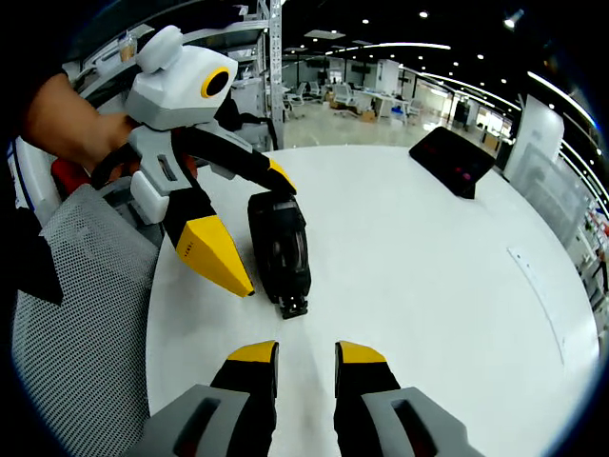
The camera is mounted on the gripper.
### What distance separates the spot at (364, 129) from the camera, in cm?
About 296.5 cm.

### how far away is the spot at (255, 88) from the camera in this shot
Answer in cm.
About 89.9 cm.

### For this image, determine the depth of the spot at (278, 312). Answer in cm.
About 18.5 cm.

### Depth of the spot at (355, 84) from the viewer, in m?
About 4.044 m.

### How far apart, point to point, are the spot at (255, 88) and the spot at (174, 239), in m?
About 1.231 m.

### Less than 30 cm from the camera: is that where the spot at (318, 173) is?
Nope.

